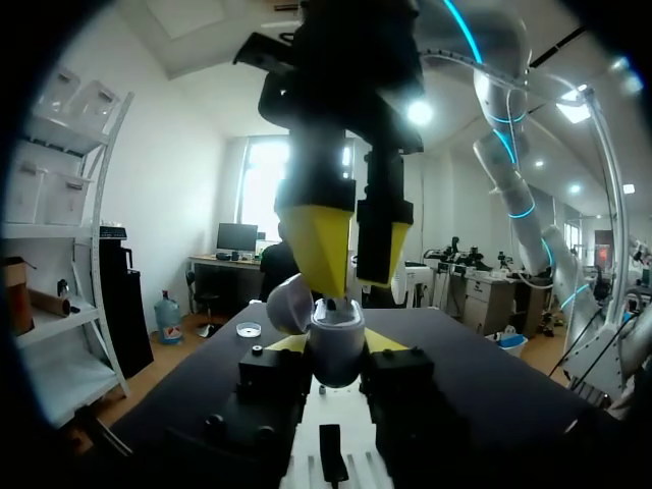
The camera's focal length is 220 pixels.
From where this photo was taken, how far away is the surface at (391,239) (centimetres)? 10.3
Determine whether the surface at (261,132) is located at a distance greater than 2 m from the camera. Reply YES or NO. YES.
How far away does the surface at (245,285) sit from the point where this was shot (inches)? 96.8
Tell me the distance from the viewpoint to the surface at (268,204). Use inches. 116.7
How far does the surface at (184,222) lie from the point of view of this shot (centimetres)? 202.7
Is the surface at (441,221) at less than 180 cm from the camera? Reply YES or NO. NO.
